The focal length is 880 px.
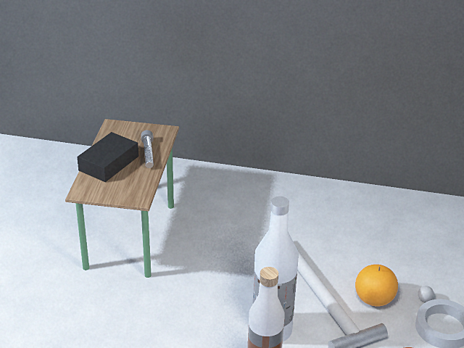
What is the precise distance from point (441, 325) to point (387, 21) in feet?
1.992

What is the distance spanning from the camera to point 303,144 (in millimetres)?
1970

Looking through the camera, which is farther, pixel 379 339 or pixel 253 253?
pixel 253 253

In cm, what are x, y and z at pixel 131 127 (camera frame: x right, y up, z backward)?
(-20.8, 9.5, -181.2)

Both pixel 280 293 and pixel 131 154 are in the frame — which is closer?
pixel 280 293

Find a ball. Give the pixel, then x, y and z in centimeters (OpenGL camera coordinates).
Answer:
[425, 293], at (37.2, -23.0, -167.7)

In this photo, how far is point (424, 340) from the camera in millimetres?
1614

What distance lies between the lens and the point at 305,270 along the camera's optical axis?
172.6cm

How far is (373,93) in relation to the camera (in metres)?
1.859

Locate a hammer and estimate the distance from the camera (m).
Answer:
(339, 313), 1.632 m

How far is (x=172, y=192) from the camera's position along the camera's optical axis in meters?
1.886

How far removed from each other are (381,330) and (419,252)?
269mm

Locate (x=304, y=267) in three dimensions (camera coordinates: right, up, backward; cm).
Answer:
(14.4, -18.4, -173.2)

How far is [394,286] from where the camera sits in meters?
1.649

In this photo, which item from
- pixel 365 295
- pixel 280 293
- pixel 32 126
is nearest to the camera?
pixel 280 293

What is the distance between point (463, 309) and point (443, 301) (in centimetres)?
4.0

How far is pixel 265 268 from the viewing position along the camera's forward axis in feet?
4.671

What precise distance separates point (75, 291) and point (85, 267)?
0.063 metres

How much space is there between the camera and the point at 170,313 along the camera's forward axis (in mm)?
1657
